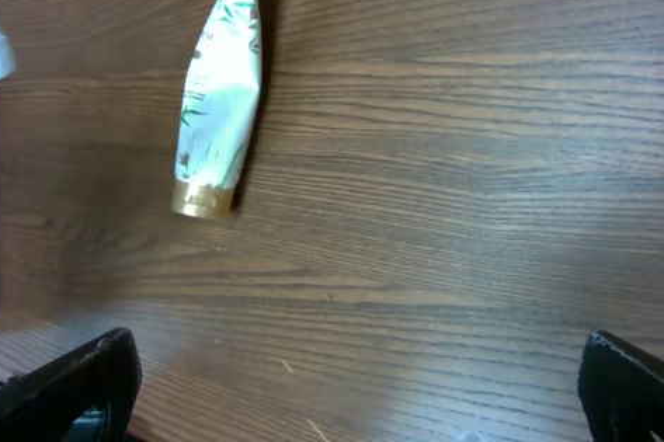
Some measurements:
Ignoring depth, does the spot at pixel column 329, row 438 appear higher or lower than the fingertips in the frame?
Lower.
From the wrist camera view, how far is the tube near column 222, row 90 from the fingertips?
About 306 millimetres.
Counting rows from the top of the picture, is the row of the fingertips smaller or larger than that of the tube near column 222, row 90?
Larger.
